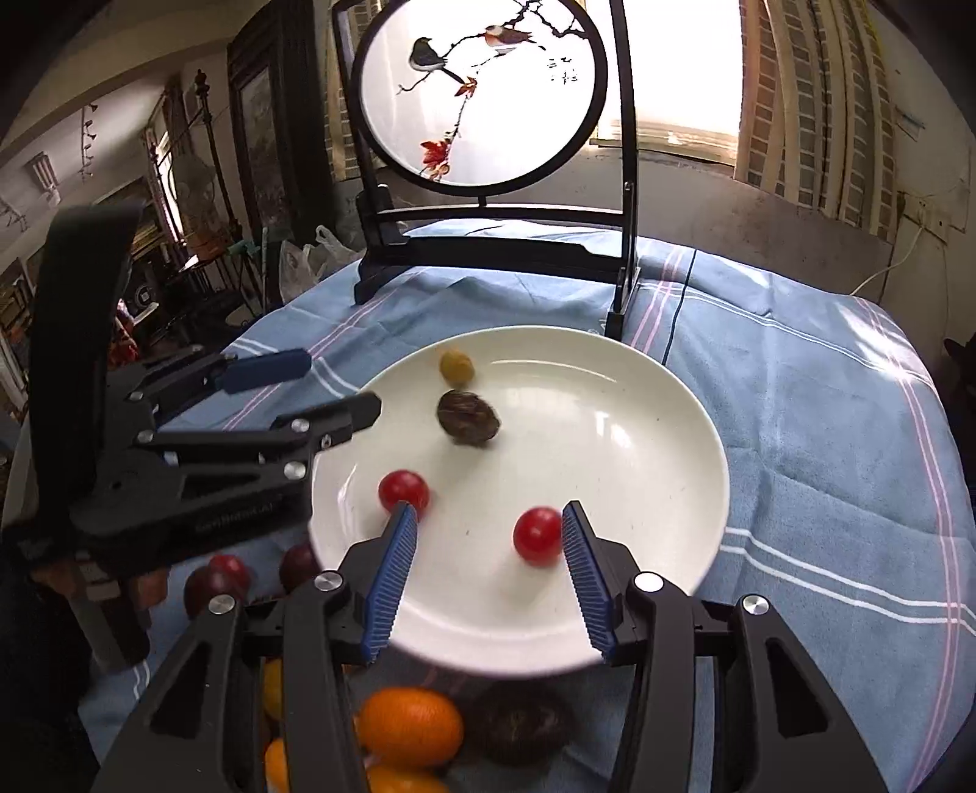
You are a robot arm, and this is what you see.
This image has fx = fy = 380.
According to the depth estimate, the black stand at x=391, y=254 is 19.4 inches from the camera.
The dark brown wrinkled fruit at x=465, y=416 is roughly 1.7 inches across.
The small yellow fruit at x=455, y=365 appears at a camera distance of 11.2 inches.
